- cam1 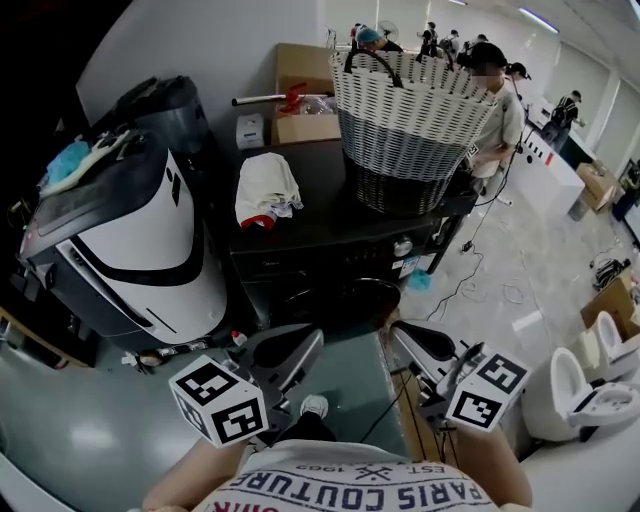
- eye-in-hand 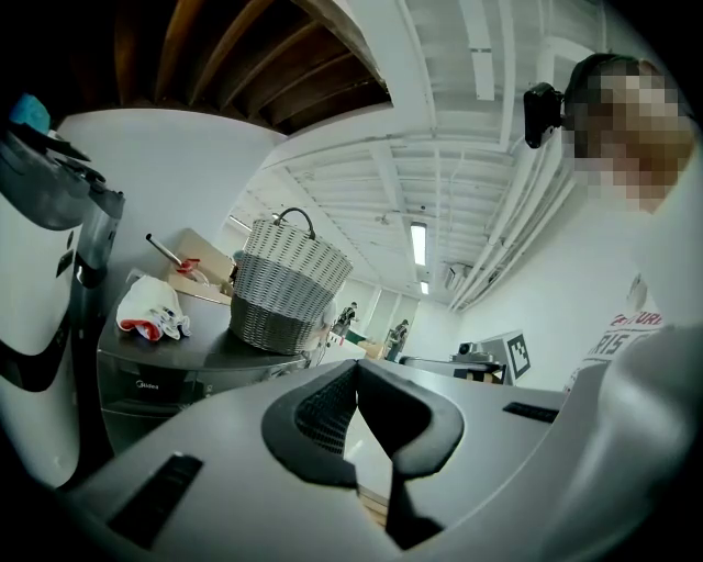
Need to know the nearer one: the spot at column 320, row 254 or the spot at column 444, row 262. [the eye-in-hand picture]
spot at column 320, row 254
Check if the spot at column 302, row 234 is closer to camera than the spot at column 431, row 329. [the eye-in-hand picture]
Yes
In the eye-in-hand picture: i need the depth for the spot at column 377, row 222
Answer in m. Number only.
2.70
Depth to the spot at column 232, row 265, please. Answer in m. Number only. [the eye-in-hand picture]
1.46
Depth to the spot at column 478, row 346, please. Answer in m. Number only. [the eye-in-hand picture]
0.20
